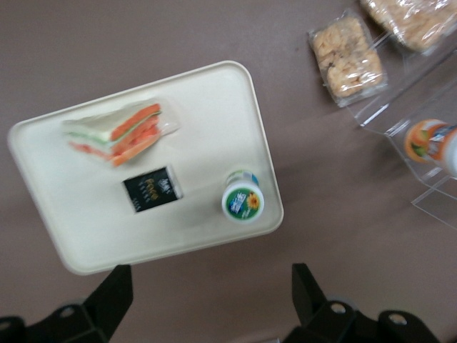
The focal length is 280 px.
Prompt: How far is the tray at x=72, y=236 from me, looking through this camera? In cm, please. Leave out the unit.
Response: 46.4

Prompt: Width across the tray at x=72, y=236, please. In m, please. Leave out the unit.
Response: 0.272

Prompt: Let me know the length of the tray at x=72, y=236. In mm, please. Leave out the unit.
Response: 393

